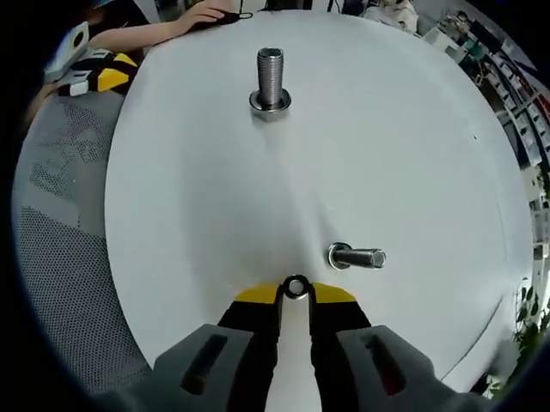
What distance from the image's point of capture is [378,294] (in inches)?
4.90

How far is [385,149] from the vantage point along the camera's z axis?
0.16 m

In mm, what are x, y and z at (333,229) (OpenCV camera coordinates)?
(37, 19, 135)

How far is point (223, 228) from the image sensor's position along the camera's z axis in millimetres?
131

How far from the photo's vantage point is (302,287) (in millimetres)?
123

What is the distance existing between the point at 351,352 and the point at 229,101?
0.21 meters

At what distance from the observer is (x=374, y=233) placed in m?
0.14

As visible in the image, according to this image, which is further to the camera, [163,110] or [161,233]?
[163,110]

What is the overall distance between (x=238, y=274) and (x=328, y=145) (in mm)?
130

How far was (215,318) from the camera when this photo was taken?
0.375ft

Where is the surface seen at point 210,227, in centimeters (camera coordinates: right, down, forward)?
(-5.7, 1.7, 13.1)

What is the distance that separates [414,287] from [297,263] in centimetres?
11.8

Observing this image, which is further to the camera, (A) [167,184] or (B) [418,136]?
(B) [418,136]

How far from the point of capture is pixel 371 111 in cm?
16.8

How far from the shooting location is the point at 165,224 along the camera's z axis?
0.13 metres

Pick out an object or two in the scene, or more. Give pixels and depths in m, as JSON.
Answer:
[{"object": "white table", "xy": [215, 215], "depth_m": 0.133}, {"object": "large threaded stud", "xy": [270, 79], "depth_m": 0.114}, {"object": "small steel washer", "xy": [296, 287], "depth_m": 0.123}, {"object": "smaller bolt", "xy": [357, 257], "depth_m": 0.090}]

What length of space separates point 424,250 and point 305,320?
130 millimetres

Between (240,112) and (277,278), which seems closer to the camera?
(277,278)
